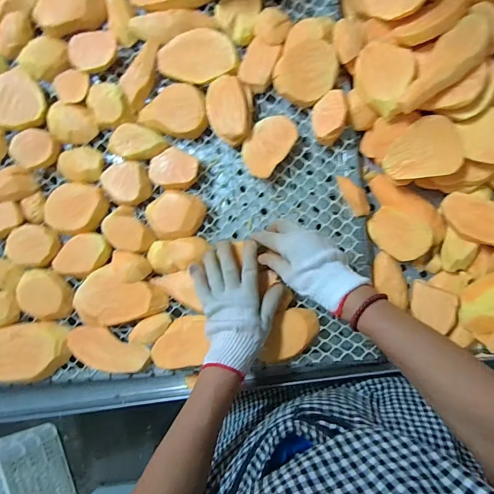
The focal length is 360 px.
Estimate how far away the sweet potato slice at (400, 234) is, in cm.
49.6
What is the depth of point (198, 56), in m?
0.531
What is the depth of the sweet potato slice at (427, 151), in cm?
46.9
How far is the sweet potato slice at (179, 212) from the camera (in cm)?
55.2
